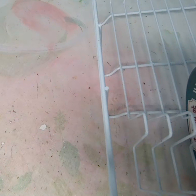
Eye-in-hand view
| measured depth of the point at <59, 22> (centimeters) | 37.3 |
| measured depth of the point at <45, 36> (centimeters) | 35.5 |
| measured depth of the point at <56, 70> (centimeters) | 32.7 |
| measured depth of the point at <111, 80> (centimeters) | 33.3 |
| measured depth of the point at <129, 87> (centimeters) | 33.3 |
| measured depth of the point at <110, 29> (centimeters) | 38.0 |
